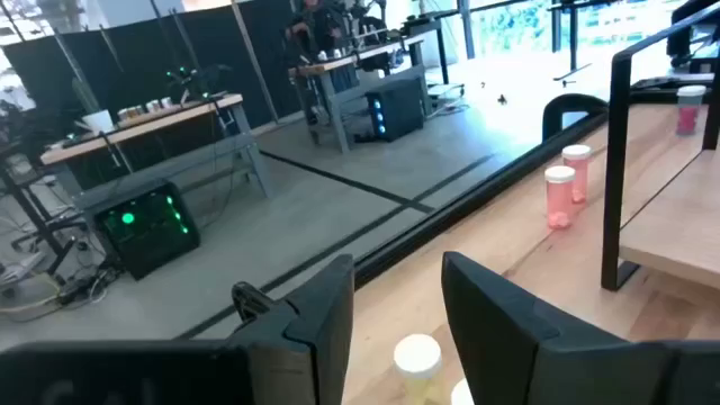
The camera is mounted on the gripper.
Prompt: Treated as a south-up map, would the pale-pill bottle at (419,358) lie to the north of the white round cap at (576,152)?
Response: yes

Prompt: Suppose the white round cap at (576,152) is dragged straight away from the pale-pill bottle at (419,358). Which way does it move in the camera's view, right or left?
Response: right

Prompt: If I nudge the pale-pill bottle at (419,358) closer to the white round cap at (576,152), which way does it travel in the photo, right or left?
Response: right

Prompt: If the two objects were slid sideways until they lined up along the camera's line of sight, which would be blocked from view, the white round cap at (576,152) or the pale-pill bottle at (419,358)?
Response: the white round cap

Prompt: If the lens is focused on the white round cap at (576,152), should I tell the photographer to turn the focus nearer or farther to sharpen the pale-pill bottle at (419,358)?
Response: nearer

